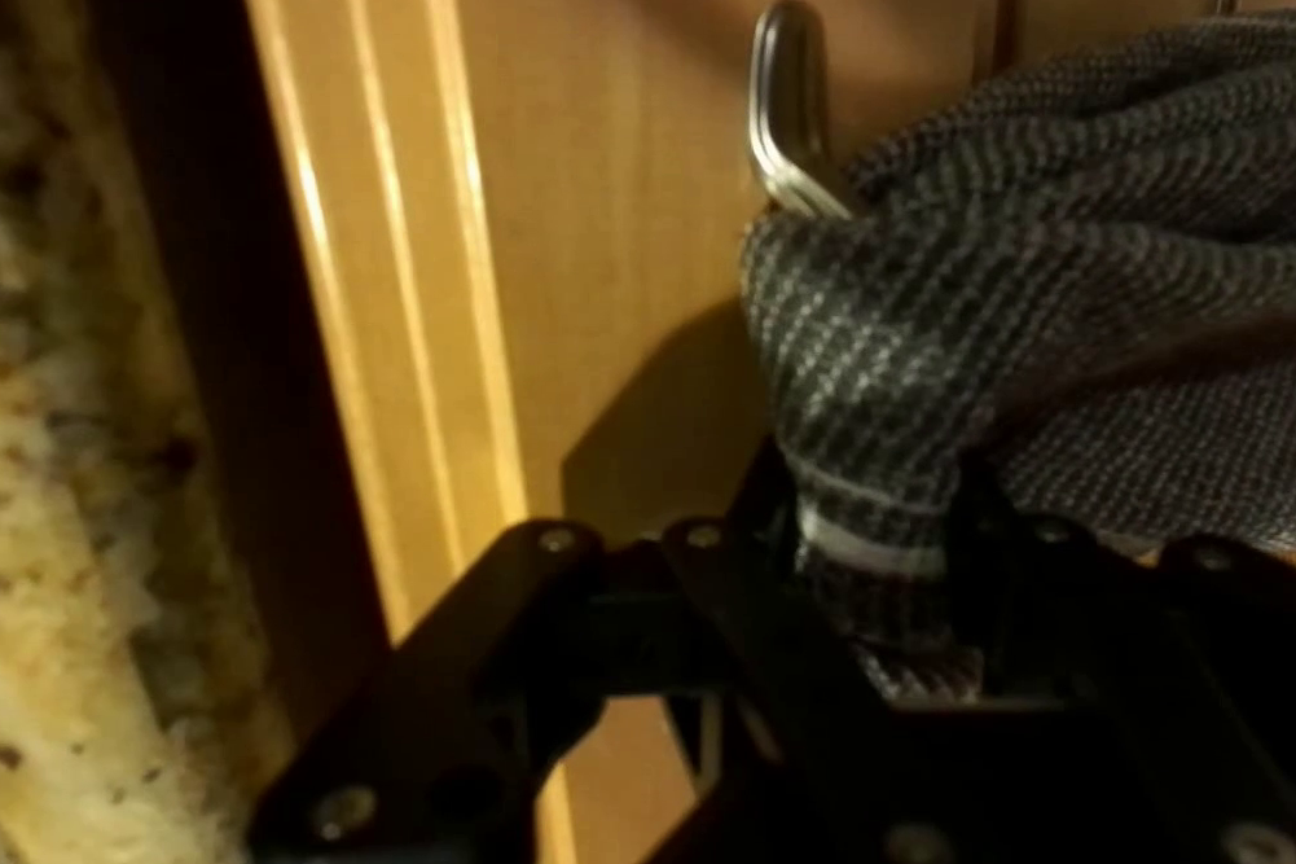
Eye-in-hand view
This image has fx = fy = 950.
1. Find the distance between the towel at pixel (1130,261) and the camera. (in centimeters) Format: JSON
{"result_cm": 13.8}
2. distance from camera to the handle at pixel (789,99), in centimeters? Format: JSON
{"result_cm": 14.6}
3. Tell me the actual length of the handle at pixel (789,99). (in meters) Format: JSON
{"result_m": 0.032}
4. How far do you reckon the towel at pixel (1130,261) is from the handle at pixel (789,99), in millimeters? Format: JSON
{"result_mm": 56}
